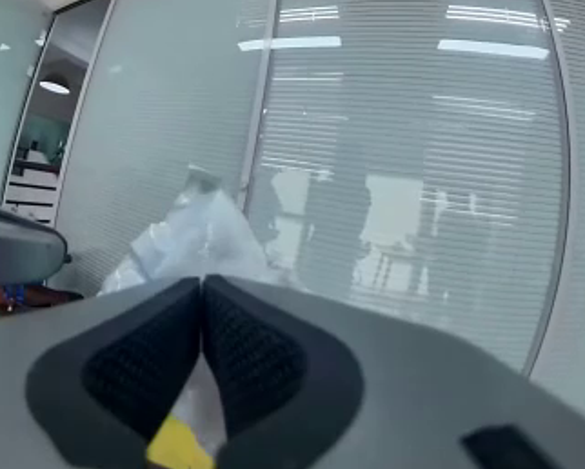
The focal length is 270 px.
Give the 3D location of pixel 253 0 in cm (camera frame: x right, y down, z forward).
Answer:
(-9.6, -93.8, 85.5)

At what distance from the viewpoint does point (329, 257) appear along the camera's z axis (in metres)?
0.899

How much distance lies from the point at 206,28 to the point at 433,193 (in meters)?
1.064

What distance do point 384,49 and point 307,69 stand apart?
10.56 inches

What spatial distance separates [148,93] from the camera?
3.157 ft

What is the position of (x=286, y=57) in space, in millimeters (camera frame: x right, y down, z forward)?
(12, -621, 861)

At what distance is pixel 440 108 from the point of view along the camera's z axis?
787 mm

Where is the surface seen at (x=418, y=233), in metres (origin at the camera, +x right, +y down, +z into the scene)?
(0.367, 0.010, 0.840)

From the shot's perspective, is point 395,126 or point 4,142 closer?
point 395,126

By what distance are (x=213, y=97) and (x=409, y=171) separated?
0.732 metres

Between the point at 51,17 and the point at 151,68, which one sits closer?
the point at 151,68

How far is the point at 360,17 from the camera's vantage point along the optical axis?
0.794m

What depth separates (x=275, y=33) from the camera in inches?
33.81

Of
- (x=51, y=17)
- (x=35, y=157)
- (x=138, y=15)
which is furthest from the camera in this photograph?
(x=35, y=157)

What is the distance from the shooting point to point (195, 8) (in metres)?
0.889

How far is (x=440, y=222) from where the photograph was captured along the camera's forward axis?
32.49 inches

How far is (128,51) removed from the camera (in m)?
0.959

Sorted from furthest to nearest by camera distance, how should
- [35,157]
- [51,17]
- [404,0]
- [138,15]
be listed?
[35,157] > [51,17] > [138,15] > [404,0]

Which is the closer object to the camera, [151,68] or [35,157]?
[151,68]

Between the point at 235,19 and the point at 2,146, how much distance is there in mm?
1852

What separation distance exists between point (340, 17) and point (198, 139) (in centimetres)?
70.5

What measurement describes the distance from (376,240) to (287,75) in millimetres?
617

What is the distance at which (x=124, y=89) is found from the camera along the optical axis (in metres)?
0.979
